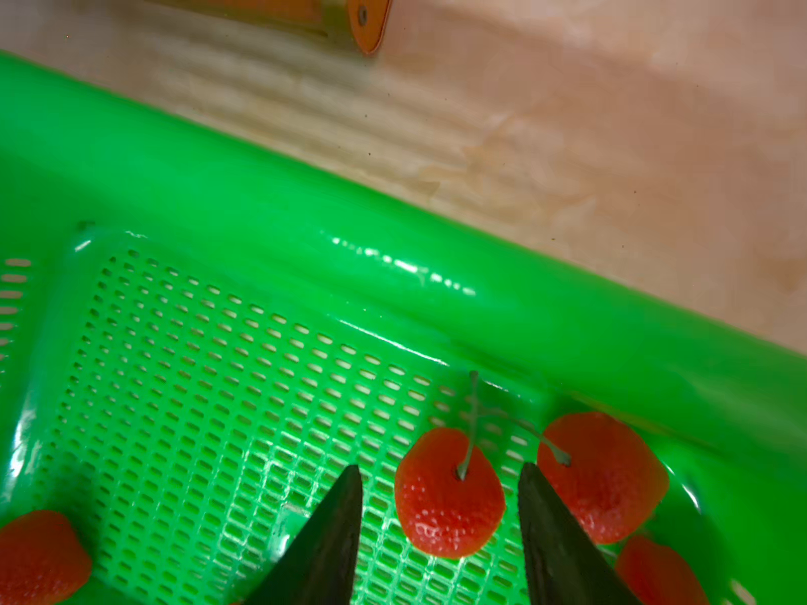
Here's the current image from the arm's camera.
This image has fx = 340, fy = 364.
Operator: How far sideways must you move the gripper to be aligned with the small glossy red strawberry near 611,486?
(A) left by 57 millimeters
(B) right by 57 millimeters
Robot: B
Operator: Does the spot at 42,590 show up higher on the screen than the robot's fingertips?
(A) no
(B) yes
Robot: A
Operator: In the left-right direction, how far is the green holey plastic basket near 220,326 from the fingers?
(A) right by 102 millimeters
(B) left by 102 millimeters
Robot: B
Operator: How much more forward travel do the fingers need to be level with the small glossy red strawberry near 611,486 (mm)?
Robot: 11 millimeters
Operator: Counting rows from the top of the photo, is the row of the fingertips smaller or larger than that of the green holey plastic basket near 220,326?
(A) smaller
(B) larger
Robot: B
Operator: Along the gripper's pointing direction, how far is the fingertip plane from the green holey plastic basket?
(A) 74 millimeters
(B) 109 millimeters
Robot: A
